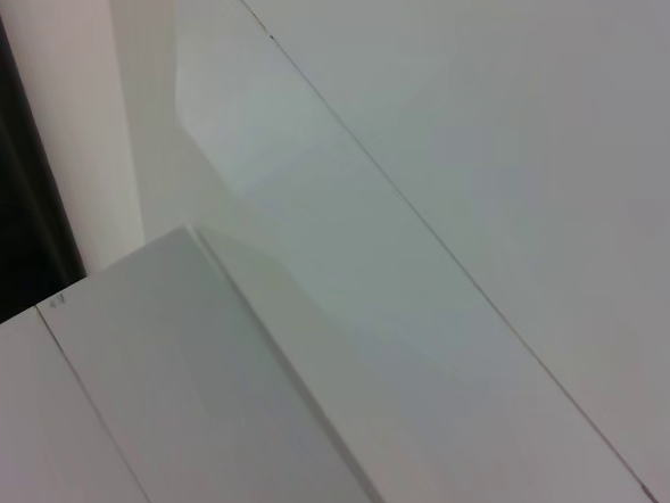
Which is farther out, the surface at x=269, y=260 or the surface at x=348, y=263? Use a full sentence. Comparing the surface at x=269, y=260 with the surface at x=348, y=263, the object at greater depth is the surface at x=269, y=260.
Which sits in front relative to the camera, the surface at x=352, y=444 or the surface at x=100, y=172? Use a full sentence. Between the surface at x=352, y=444 and the surface at x=100, y=172, the one that comes first in depth is the surface at x=352, y=444.
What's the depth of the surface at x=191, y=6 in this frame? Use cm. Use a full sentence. From where the picture was taken, the surface at x=191, y=6 is about 93.0cm away.
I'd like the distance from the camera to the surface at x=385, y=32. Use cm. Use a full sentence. From the lens, the surface at x=385, y=32 is about 62.9cm away.
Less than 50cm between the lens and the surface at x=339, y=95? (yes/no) no
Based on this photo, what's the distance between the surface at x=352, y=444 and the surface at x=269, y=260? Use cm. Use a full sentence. Going straight from the surface at x=352, y=444 to the surface at x=269, y=260 covers 39.0cm.
